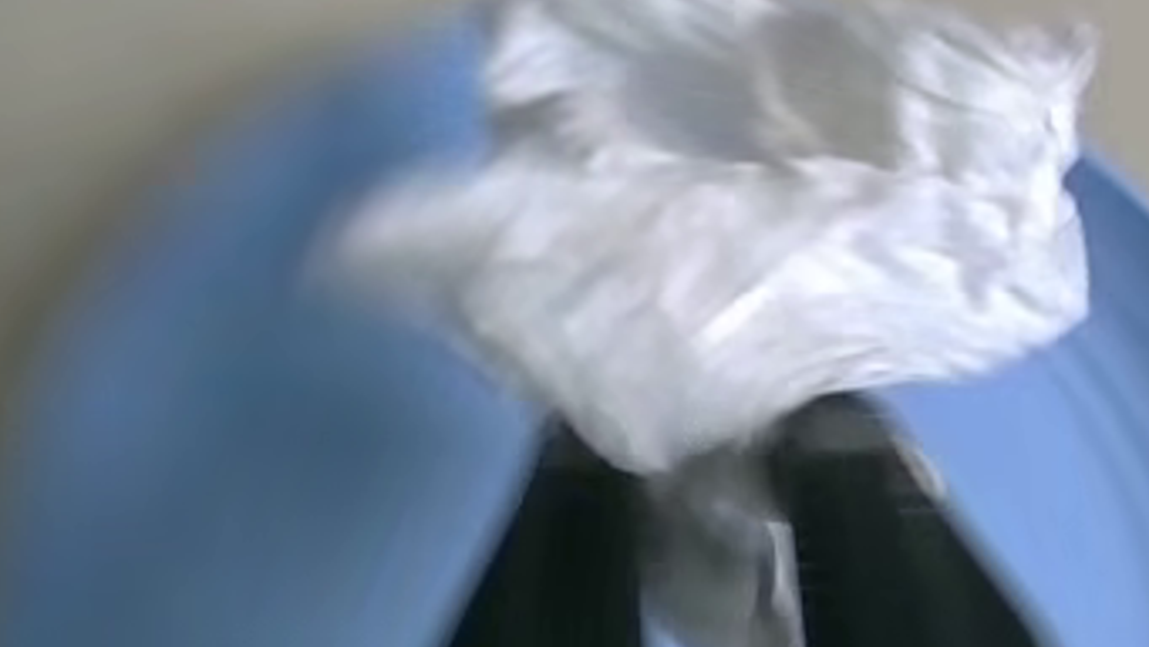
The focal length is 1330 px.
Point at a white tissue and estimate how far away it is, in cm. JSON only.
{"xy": [749, 203], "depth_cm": 10.6}
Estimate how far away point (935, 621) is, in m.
0.090
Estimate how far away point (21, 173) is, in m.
0.206
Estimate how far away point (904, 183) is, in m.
0.107
